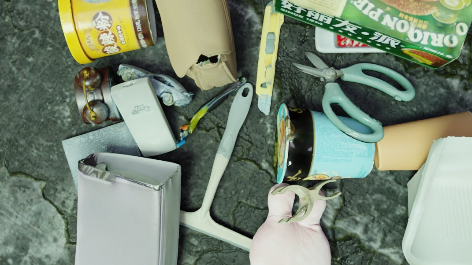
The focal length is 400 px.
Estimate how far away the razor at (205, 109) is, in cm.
59.5
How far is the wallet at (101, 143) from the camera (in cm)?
64.2
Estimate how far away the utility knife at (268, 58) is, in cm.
60.2
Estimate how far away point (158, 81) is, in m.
0.587
